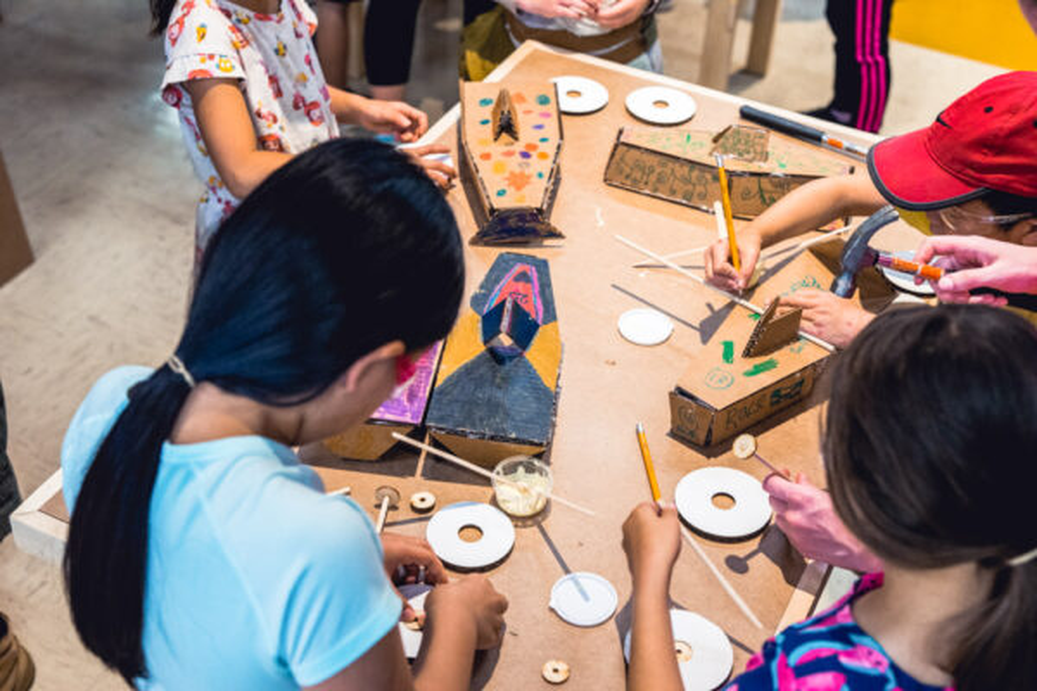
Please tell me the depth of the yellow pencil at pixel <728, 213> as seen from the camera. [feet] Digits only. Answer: 5.9
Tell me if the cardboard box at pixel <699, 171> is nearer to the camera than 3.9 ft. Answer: no
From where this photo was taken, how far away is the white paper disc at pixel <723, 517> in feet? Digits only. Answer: 5.1
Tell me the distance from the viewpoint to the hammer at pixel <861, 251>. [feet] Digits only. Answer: 5.9
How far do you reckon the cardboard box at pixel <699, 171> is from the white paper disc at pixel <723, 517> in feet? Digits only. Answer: 1.9
